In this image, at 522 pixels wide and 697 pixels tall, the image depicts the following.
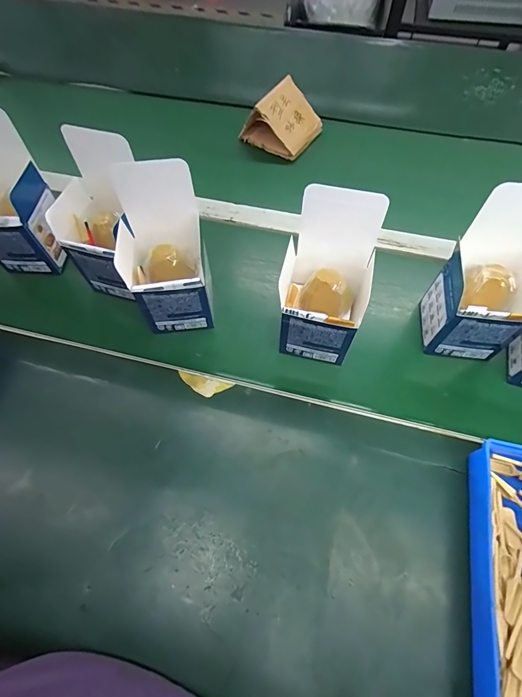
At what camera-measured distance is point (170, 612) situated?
1.080 feet

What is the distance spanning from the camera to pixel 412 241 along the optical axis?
0.55m

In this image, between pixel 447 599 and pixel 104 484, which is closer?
pixel 447 599

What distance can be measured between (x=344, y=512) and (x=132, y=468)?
0.23 meters

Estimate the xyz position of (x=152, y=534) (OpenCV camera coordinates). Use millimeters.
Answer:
(-111, 190, 365)

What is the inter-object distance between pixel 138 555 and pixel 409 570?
0.27 meters

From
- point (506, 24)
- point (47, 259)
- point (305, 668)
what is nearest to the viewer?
point (305, 668)

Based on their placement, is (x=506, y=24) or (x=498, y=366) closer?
(x=498, y=366)

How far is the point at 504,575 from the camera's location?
1.067 feet

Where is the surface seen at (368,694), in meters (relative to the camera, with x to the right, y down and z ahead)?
(0.091, 0.294, 0.304)

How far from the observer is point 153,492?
1.267ft

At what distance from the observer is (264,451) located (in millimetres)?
402

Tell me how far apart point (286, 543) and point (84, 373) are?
0.994ft

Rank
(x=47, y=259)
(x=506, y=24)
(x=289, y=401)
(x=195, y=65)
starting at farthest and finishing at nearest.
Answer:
(x=506, y=24)
(x=195, y=65)
(x=47, y=259)
(x=289, y=401)

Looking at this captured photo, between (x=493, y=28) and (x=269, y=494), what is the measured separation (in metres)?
2.19

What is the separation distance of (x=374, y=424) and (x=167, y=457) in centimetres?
23.4

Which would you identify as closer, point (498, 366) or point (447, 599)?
point (447, 599)

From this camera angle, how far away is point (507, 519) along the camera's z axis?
34.7cm

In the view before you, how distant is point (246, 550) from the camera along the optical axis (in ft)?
1.17

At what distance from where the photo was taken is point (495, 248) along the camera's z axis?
38.6 cm

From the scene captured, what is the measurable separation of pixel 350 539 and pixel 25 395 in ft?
1.34

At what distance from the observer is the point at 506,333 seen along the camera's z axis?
1.284ft

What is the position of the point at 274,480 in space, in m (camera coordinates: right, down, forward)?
(0.014, 0.143, 0.388)
